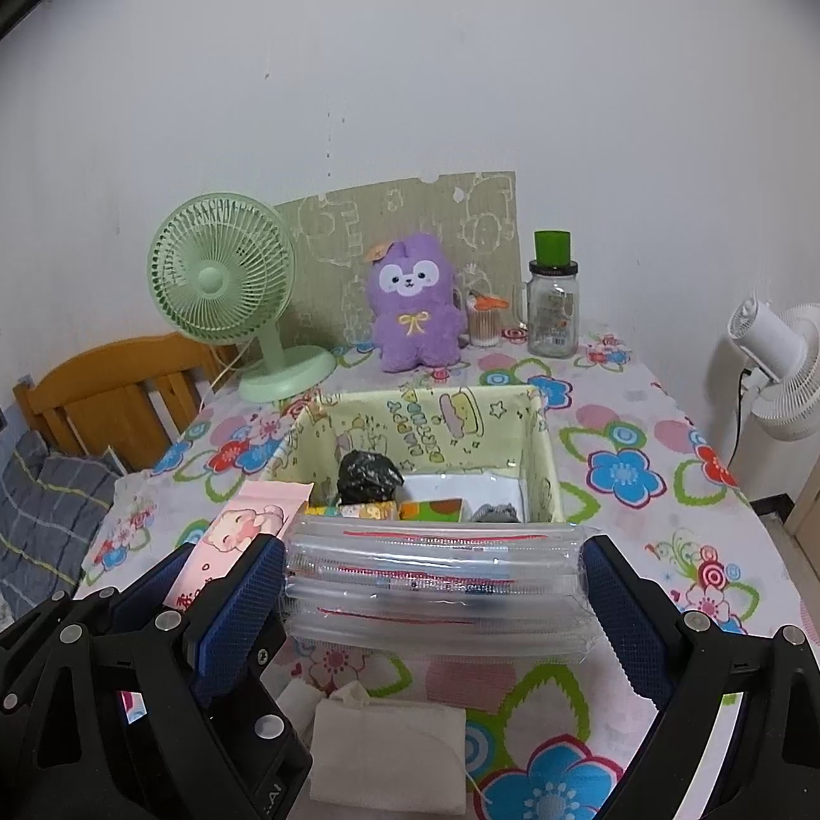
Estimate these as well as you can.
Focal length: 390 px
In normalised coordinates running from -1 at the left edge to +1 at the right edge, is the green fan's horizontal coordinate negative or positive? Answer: Negative
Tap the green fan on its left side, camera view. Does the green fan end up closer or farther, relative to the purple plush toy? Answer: Closer
